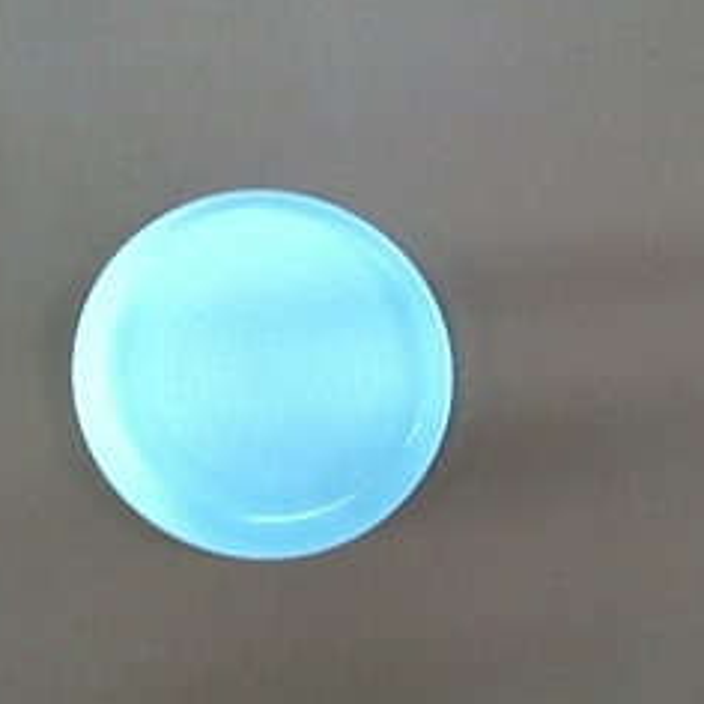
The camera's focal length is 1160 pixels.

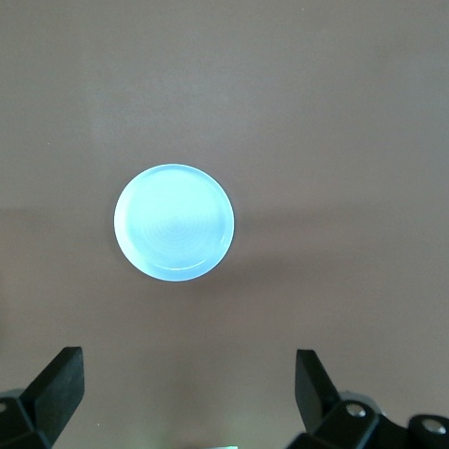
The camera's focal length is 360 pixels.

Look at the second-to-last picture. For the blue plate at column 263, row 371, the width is 7.3 in.
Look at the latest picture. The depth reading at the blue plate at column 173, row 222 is 22.6 in.
